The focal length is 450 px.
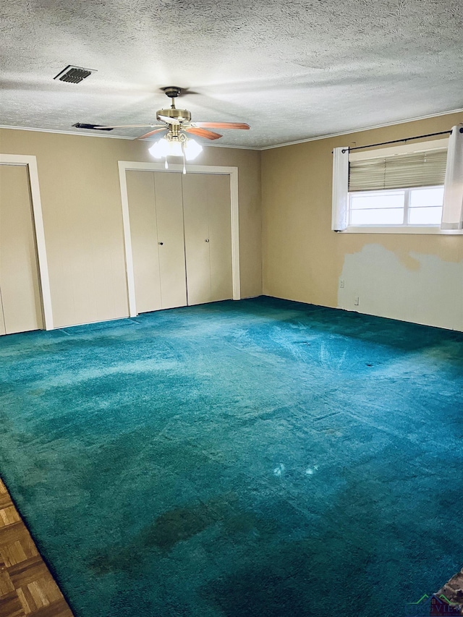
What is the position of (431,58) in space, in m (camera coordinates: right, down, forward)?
(1.35, -1.68, 3.03)

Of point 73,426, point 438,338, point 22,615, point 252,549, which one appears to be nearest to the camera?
point 22,615

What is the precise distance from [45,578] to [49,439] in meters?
1.20

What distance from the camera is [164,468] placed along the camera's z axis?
99.4 inches

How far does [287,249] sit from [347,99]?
9.89 feet

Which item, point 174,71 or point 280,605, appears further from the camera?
point 174,71

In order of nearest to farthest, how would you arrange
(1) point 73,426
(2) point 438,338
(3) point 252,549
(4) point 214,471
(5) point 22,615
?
1. (5) point 22,615
2. (3) point 252,549
3. (4) point 214,471
4. (1) point 73,426
5. (2) point 438,338

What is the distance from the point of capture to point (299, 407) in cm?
323

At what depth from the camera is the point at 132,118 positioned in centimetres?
477

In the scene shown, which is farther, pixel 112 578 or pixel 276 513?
pixel 276 513

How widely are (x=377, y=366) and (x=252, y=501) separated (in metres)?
2.22

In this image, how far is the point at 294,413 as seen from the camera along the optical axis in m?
3.15

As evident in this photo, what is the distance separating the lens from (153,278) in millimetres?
6402

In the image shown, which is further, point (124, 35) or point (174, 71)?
point (174, 71)

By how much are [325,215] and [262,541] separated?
5036 mm

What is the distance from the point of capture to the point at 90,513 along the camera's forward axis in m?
2.16

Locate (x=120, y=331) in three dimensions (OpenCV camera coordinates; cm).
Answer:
(-135, 28, 546)

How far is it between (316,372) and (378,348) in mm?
983

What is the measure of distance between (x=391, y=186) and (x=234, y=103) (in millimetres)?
2317

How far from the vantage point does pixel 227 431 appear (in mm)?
2918

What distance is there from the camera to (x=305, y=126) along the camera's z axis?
5367mm

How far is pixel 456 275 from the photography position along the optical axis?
497 centimetres

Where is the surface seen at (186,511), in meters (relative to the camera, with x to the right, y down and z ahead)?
(-0.22, 0.97, 2.16)
